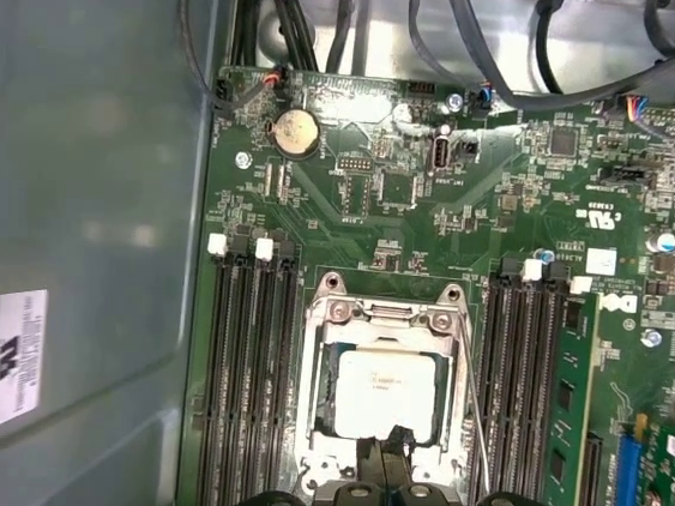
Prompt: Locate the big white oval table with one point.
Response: I can't see the big white oval table here.

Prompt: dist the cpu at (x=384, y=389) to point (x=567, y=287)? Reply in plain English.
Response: Between the cpu at (x=384, y=389) and point (x=567, y=287), the distance is 94 mm.

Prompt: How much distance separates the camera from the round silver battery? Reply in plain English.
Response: The round silver battery is at a depth of 219 mm.

